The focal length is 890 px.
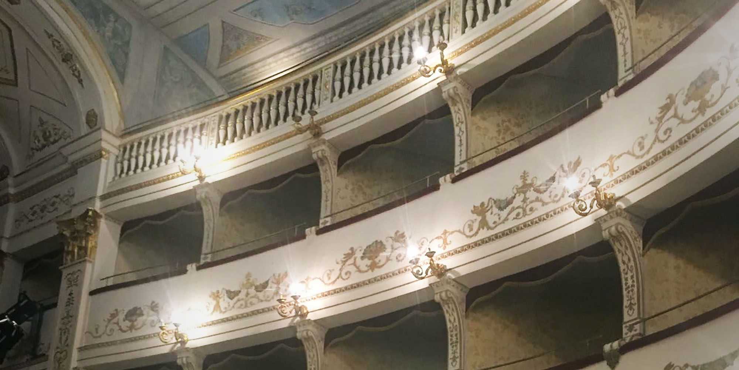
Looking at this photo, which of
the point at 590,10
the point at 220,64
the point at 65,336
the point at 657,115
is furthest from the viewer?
the point at 220,64

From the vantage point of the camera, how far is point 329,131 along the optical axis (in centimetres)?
1241

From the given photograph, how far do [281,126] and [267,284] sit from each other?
8.09 ft

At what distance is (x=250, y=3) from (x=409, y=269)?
748 centimetres

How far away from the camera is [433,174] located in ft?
38.5

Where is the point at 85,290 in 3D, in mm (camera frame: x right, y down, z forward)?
(-4354, 1612, 13688)

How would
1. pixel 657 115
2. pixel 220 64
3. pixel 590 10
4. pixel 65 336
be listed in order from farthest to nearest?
1. pixel 220 64
2. pixel 65 336
3. pixel 590 10
4. pixel 657 115

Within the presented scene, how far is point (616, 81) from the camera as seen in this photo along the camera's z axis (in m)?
11.1

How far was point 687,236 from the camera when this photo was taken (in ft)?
28.6

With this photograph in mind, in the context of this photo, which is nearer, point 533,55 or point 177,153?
point 533,55

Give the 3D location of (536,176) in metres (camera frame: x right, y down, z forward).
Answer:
(1.78, -0.09, 9.48)

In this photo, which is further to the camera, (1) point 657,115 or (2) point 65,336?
(2) point 65,336

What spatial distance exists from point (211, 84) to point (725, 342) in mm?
12000

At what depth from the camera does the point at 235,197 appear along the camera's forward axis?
45.1 feet

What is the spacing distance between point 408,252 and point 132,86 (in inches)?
298

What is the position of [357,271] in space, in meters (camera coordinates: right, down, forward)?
(-0.14, 1.06, 10.95)

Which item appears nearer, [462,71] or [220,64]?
[462,71]

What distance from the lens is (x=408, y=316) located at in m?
10.8

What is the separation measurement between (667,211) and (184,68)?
10.8 m

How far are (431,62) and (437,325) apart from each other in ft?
10.9

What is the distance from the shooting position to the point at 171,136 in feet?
47.0

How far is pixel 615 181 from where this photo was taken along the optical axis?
28.0 ft

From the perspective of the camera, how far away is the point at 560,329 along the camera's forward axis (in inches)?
406
